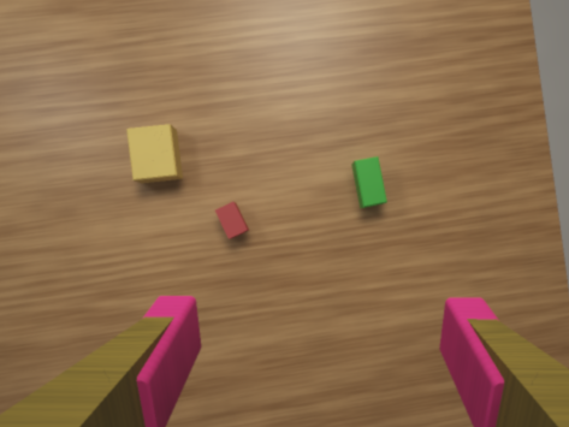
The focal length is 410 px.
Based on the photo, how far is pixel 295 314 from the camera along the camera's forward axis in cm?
42.9

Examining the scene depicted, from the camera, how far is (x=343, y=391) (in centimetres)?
42.4

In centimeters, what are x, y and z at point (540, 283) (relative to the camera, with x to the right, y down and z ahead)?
(28.0, 7.7, 42.5)

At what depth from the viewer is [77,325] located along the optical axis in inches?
17.04

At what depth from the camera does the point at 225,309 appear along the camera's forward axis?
431mm

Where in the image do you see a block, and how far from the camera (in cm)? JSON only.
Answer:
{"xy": [231, 220], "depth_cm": 41.5}

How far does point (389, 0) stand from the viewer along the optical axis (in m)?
0.444

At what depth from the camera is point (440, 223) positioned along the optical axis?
43.1 centimetres

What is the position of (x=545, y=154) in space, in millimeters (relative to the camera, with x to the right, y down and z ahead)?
(286, -64, 432)

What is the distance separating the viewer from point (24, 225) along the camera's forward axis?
43.9 cm

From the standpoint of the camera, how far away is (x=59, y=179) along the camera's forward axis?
0.441 meters

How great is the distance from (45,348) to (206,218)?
208 millimetres

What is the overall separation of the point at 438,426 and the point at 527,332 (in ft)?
0.462
